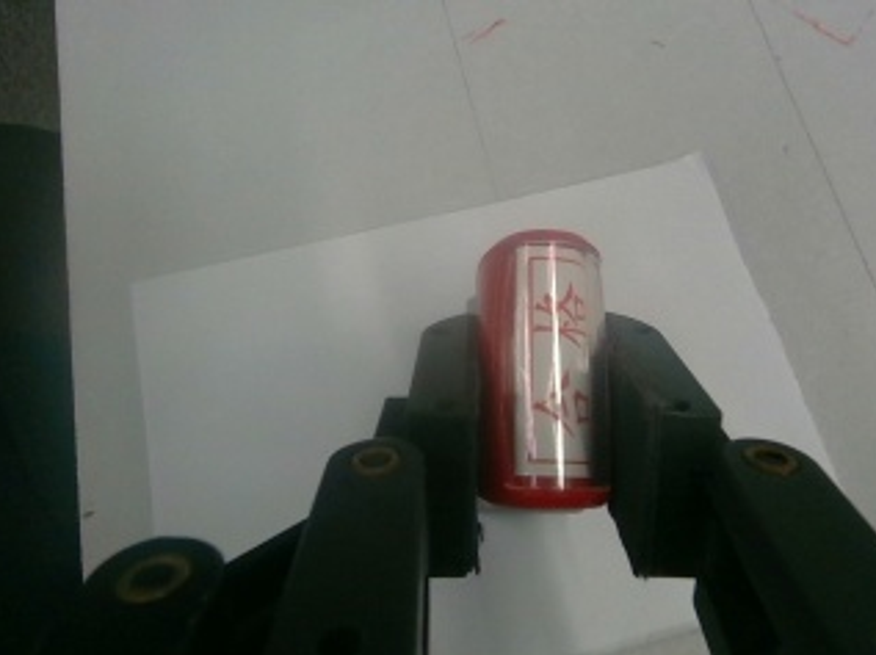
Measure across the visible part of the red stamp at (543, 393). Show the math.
Physical size ≈ 4.4 cm
Edges: (537, 230), (548, 506)
Size in pixels = sqrt((548 - 537)^2 + (506 - 230)^2) = 276 px
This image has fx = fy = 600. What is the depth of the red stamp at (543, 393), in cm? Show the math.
Depth = focal length * physical size / size in pixels = 600 * 4.4 / 276 = 9.6 cm
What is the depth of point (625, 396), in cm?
8.4
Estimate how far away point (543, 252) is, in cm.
9.7
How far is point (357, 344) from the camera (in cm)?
14.2
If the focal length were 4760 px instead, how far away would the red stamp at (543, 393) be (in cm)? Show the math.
Depth = focal length * physical size / size in pixels = 4760 * 4.4 / 276 = 75.9 cm
